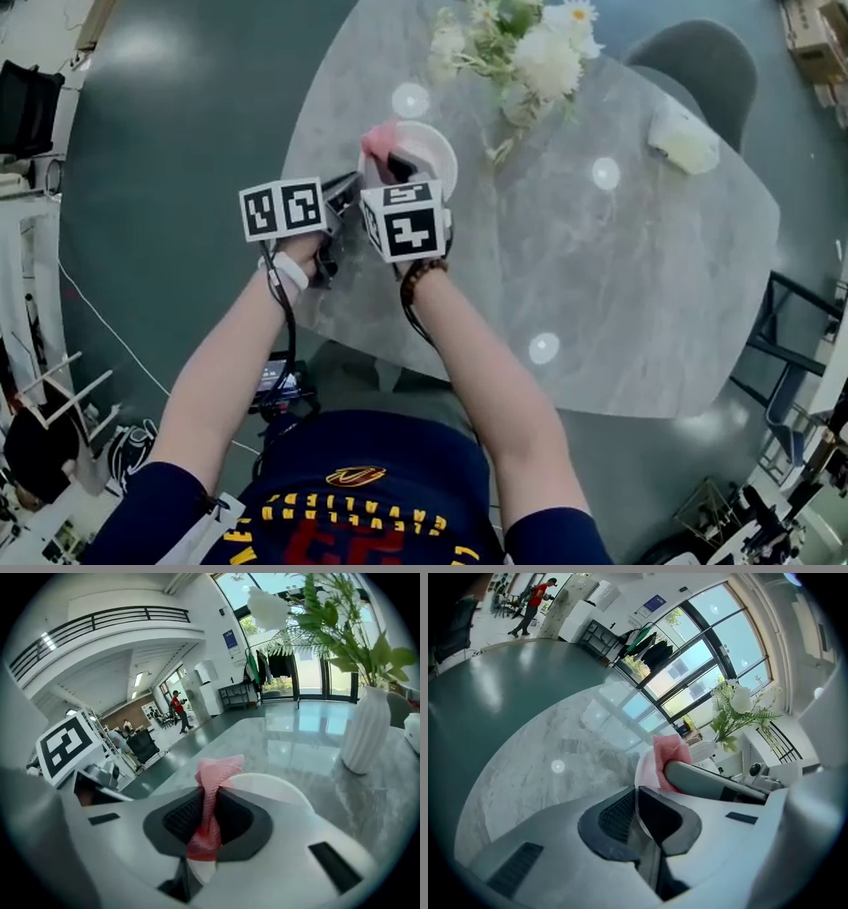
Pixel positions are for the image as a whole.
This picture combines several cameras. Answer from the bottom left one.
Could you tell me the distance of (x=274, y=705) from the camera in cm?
211.6

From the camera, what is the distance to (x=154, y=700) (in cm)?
490.0

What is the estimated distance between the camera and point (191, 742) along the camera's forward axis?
83.32 inches

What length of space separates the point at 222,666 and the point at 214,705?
1.165m

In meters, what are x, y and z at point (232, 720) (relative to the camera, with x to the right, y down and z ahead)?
(0.548, -0.421, 2.222)

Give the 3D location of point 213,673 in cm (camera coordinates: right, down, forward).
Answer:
(11.5, -191.3, 259.3)

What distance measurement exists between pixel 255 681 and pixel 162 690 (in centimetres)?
459.0

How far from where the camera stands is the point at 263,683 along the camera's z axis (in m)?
1.884

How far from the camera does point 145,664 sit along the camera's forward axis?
2555 millimetres

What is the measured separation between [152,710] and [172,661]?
9.345 ft

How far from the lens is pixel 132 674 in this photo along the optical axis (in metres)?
2.415

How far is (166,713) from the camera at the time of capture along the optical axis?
5020 millimetres

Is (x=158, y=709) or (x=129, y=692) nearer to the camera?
(x=129, y=692)

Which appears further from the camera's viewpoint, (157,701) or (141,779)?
(157,701)

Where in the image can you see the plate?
[278,786]

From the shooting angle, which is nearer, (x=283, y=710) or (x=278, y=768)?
(x=278, y=768)

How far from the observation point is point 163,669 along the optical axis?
380.0 cm

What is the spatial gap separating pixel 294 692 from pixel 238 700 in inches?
58.76

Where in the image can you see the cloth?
(211, 790)
